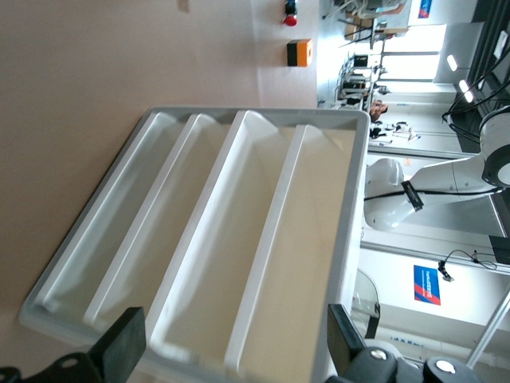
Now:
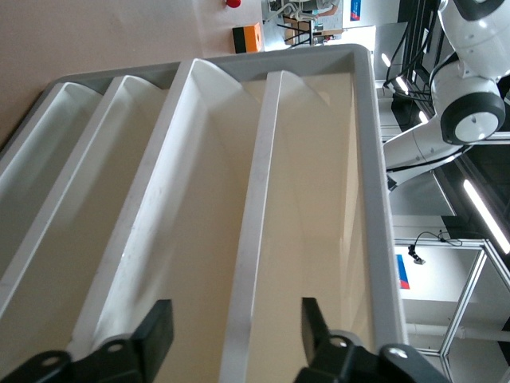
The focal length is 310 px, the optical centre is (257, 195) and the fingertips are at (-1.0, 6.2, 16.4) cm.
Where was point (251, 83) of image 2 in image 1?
[285, 128]
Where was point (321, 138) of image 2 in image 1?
[333, 171]
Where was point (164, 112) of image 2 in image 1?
[223, 149]
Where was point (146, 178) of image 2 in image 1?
[208, 193]
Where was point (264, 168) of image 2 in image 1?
[281, 197]
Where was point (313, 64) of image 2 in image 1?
[330, 122]
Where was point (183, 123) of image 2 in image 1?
[235, 155]
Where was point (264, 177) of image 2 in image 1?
[280, 203]
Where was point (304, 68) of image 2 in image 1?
[324, 123]
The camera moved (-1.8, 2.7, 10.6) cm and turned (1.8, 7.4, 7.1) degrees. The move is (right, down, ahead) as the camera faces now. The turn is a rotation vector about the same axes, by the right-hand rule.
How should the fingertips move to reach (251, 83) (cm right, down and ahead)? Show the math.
In image 1: (285, 128)
Lens distortion: small
Without the rotation = (285, 128) rotated by (-1.8, -7.4, -7.1) degrees = (237, 138)
Parallax in y = 138 - 83 = 55 px
Pixels from centre = 138 - 195 = -57 px
Depth = (focal length * move down - pixels from centre * move ahead) / parallax = (310 * 2.7 - (-57) * 10.6) / 55 = (837 - (-604.2)) / 55 = 1441.2 / 55 = 26.2 cm
Right of the camera = (x - centre x) * depth / focal length = (251 - 257) * 26.2 / 310 = -0.5 cm
Down from the camera = (y - centre y) * depth / focal length = (83 - 195) * 26.2 / 310 = -9.5 cm
Offset = (right, down, depth) - fingertips = (-0.5, -9.5, 26.2) - (-1.0, 6.2, 16.4) = (0.5, -15.7, 9.8) cm
Between the fingers? no
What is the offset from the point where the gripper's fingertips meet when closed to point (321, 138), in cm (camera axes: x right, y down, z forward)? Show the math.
In image 1: (333, 171)
Lens distortion: small
Without the rotation = (333, 171) rotated by (-1.8, -7.4, -7.1) degrees = (289, 175)
Parallax in y = 175 - 138 = 37 px
Pixels from centre = 175 - 195 = -20 px
Depth = (focal length * move down - pixels from centre * move ahead) / parallax = (310 * 2.7 - (-20) * 10.6) / 37 = (837 - (-212)) / 37 = 1049 / 37 = 28.4 cm
Right of the camera = (x - centre x) * depth / focal length = (321 - 257) * 28.4 / 310 = 5.9 cm
Down from the camera = (y - centre y) * depth / focal length = (138 - 195) * 28.4 / 310 = -5.2 cm
Offset = (right, down, depth) - fingertips = (5.9, -5.2, 28.4) - (-1.0, 6.2, 16.4) = (6.9, -11.4, 12.0) cm
Between the fingers? no
